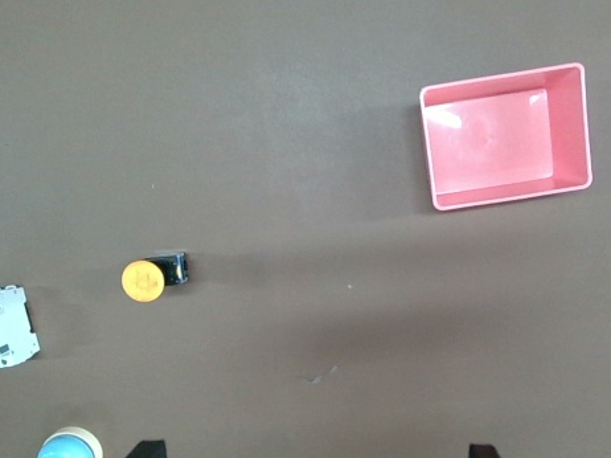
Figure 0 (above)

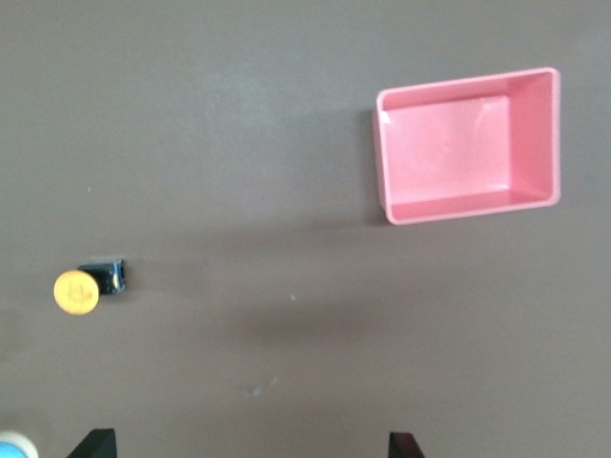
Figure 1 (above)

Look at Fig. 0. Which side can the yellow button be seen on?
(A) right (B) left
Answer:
B
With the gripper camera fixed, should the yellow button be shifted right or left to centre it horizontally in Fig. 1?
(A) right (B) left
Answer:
A
